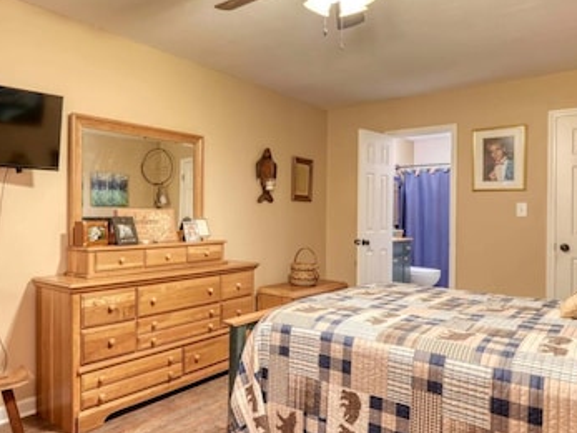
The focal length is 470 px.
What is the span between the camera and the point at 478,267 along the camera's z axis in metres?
4.55

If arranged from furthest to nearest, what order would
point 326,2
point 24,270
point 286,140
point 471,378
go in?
point 286,140 > point 24,270 > point 326,2 > point 471,378

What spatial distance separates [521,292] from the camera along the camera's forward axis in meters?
4.33

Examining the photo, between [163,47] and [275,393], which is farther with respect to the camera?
[163,47]

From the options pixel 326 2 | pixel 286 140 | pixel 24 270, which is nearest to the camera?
pixel 326 2

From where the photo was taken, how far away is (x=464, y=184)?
461 cm

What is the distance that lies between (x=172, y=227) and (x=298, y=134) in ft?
6.91

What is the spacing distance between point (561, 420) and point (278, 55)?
2.85 meters

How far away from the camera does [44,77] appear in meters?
2.63

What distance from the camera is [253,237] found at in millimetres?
4307

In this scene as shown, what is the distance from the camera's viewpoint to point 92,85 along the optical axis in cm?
290

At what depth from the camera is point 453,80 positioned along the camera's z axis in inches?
169

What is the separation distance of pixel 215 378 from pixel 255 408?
149 cm

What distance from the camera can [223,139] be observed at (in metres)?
3.98

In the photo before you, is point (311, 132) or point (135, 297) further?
point (311, 132)

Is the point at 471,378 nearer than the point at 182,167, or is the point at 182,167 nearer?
the point at 471,378

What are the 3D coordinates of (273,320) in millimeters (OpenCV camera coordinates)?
(-80, 465, 2099)

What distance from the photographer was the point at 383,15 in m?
2.86

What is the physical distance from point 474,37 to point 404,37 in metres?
0.46

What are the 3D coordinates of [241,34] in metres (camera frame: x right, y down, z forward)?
(-0.33, -1.22, 3.07)

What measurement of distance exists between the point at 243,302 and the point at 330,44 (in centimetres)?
200

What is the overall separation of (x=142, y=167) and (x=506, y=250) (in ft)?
10.6

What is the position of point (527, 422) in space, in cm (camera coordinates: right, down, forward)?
(72, 63, 155)
